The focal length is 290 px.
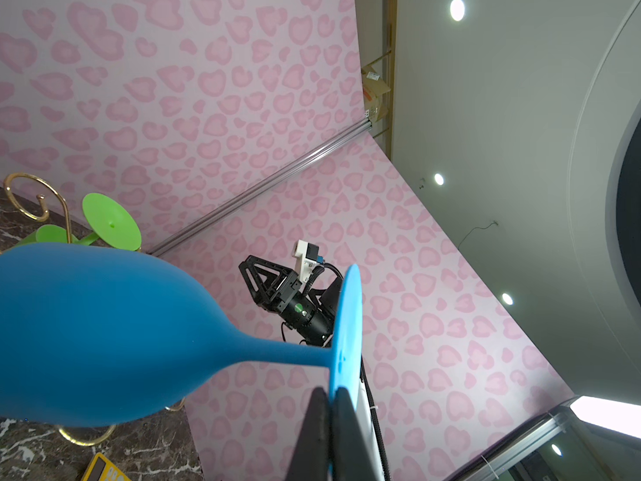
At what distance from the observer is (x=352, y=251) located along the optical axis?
0.989 m

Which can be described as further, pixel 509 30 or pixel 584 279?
pixel 584 279

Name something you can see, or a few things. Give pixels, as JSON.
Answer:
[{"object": "blue wine glass", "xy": [70, 333]}]

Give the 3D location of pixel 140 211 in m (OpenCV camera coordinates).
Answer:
(-0.573, -0.087, 0.948)

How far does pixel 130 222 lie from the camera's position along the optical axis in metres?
0.385

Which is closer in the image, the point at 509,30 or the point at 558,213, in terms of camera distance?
the point at 509,30

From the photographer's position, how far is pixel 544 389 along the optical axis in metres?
0.743

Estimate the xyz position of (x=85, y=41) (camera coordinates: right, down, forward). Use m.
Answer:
(-0.453, -0.361, 0.572)

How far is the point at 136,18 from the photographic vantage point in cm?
58.3

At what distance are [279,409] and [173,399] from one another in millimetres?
841

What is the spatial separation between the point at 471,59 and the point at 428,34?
15.44 inches

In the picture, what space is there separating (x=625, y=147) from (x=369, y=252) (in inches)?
57.15

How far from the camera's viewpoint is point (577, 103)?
1.410 metres

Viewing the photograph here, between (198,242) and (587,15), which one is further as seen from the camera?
(587,15)

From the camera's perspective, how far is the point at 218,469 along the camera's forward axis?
83.9cm

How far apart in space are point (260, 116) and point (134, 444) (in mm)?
831

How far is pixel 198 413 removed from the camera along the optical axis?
0.905m

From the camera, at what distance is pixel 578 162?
5.121 feet
